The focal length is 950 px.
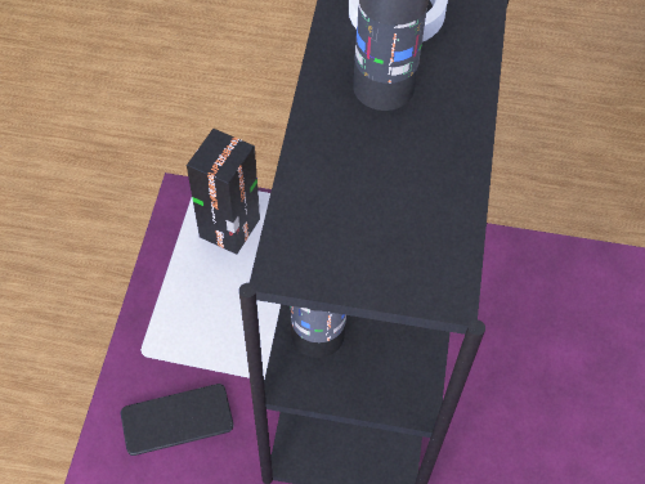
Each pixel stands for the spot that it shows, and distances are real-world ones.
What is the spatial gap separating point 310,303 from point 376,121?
201 millimetres

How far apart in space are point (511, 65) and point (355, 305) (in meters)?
2.102

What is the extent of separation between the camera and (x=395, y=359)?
1051 mm

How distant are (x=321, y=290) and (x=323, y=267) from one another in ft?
0.074

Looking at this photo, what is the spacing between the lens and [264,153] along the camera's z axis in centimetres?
257.3

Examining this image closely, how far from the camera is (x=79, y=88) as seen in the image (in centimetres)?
268.2

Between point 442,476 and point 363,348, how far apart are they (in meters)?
0.305

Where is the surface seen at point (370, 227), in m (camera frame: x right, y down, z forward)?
(0.042, -0.013, 0.836)

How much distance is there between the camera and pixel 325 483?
1.240 metres

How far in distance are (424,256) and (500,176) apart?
177.9cm

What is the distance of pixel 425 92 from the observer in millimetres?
916

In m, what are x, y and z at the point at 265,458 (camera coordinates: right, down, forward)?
(-0.070, 0.266, 1.163)

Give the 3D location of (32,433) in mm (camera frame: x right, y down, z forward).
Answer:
(-663, 438, 2157)

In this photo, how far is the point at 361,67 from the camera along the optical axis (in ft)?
2.854

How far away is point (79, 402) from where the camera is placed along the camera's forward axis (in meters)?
2.197

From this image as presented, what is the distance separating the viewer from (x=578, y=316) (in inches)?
54.78

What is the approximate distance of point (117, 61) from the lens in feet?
8.978
